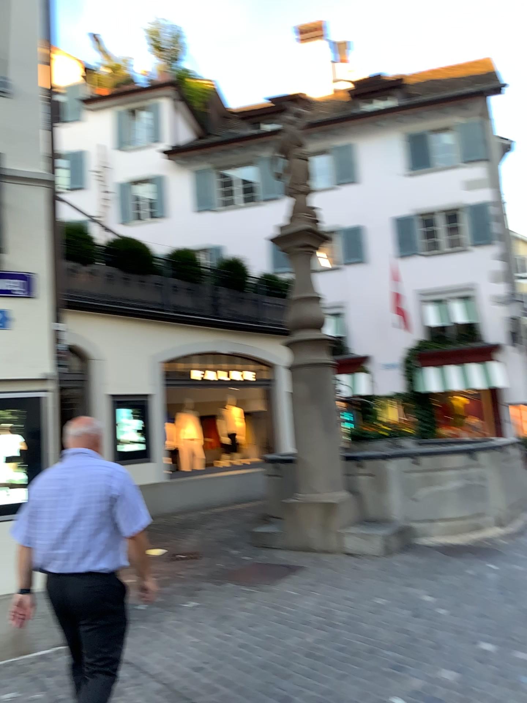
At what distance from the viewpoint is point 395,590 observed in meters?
4.77

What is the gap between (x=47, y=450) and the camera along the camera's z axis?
4688 millimetres

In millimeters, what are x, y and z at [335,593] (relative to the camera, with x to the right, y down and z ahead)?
(599, 2055, 4805)

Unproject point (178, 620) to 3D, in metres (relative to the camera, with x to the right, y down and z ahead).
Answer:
(-0.64, 2.11, 4.44)

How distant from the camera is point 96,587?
2.69m

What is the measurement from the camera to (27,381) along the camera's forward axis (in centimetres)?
456

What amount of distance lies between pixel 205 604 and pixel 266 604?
496mm

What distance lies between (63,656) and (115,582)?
1730mm

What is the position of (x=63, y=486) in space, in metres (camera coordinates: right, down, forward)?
(-0.94, 0.67, 2.74)

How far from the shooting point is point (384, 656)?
367 cm

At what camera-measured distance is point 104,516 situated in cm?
278

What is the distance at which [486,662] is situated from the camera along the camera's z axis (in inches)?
139

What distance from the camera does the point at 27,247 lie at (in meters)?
4.72

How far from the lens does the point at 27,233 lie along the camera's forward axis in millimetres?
4723
